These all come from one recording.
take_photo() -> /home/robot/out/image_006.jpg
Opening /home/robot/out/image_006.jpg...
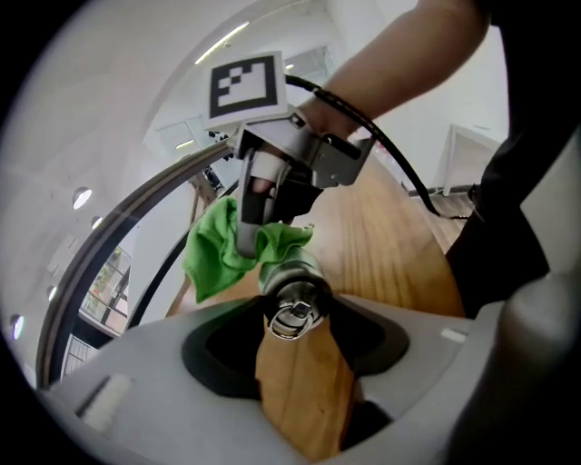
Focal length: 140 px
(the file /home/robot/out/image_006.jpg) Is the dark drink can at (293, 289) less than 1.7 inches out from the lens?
No
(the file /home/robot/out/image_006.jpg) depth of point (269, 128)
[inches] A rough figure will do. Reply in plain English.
It's about 3 inches away.
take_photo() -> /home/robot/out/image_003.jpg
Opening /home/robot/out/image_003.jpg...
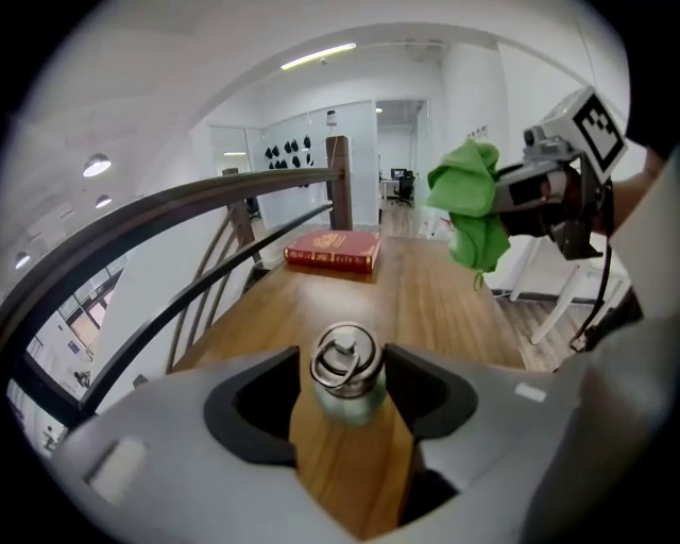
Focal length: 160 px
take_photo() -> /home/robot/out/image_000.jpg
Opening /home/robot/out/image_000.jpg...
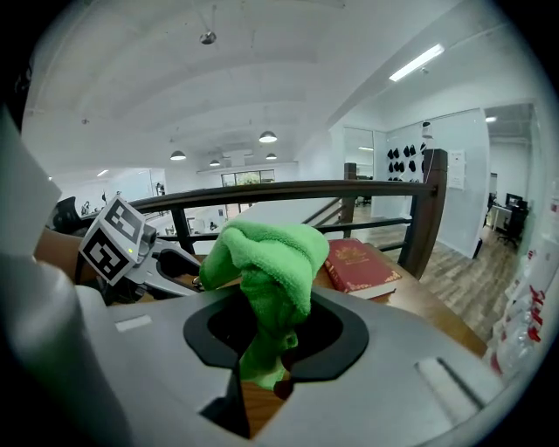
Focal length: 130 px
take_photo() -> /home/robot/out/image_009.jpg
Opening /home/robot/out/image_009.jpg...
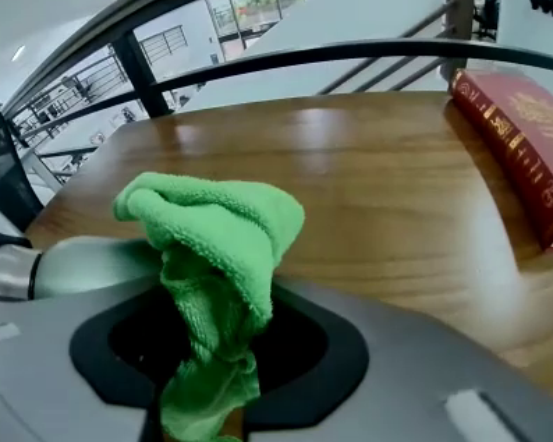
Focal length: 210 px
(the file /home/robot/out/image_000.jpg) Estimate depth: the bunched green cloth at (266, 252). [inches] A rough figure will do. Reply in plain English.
I'd estimate 3 inches.
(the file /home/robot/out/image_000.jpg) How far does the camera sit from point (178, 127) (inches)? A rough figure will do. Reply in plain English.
The depth is 123 inches.
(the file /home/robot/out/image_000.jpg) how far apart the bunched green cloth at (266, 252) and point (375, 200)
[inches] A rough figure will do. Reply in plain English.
I'd say 160 inches.
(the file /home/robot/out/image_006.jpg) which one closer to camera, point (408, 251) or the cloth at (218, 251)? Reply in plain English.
The cloth at (218, 251), it seems.
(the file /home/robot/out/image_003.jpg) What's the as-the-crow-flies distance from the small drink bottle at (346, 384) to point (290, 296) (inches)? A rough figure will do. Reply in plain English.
approx 12 inches
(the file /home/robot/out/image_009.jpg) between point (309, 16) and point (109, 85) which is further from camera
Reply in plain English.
Farther: point (109, 85)
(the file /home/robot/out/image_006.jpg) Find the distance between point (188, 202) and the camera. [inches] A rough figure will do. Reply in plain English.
Around 66 inches.
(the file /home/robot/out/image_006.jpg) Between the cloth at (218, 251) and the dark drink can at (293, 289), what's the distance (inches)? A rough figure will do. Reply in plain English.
About 4 inches, straight-line.
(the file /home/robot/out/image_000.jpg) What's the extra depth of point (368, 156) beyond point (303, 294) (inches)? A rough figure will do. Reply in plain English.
I'd say 117 inches.
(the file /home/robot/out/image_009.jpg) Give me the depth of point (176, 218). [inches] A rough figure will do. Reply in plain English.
Estimated at 3 inches.
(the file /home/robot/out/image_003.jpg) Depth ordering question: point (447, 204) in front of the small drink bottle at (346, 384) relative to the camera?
No
